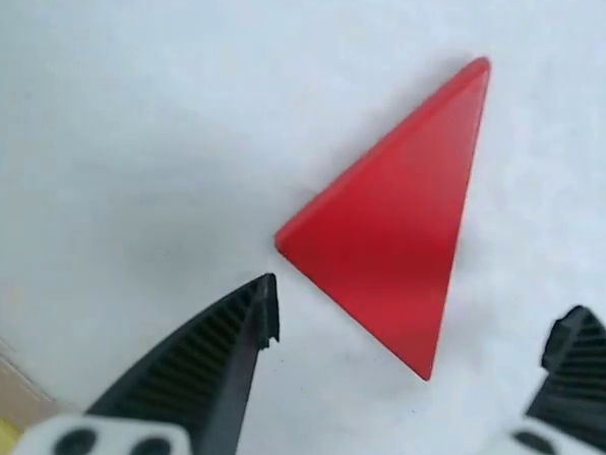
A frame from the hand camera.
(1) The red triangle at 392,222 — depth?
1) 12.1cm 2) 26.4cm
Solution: 1
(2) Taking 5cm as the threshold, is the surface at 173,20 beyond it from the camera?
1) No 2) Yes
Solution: 2
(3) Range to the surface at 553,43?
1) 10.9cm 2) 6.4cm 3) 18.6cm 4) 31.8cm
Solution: 1
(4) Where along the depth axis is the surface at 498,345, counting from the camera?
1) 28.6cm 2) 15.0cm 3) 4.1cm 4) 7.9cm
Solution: 2
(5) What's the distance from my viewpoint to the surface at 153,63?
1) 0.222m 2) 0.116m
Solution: 2
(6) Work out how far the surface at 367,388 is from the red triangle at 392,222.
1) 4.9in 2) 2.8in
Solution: 2
